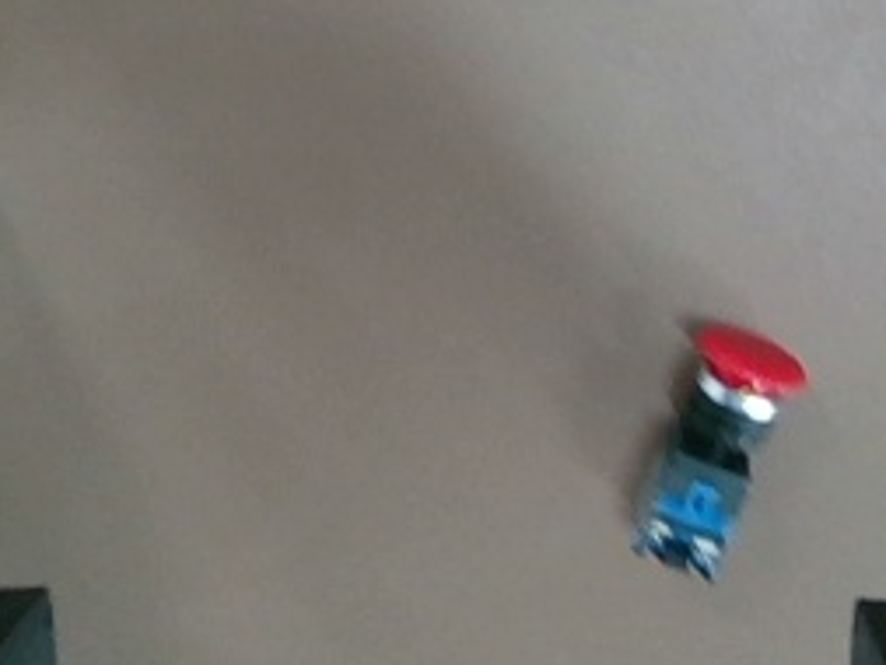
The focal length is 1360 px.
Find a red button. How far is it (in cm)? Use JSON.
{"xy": [719, 435], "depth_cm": 44.7}
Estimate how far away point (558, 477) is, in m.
0.49
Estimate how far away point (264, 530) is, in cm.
49.6
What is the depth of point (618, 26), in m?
0.47
